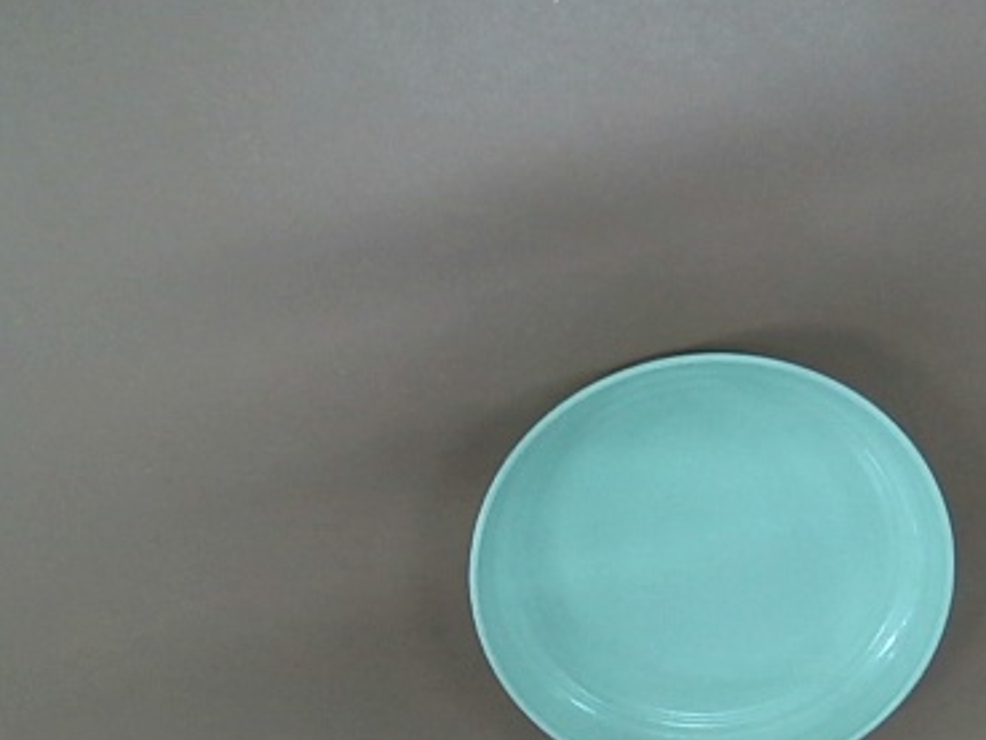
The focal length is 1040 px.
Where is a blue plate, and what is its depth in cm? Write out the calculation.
Location: (709, 557)
Endpoints: (471, 569), (952, 569)
Size in pixels = 952 - 471 = 481 px
True size ≈ 19.6 cm
Depth = focal length × true size / size in pixels = 1040 × 19.6 / 481 = 42.4 cm
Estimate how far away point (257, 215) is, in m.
0.400
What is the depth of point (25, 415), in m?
0.427
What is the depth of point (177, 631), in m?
0.459
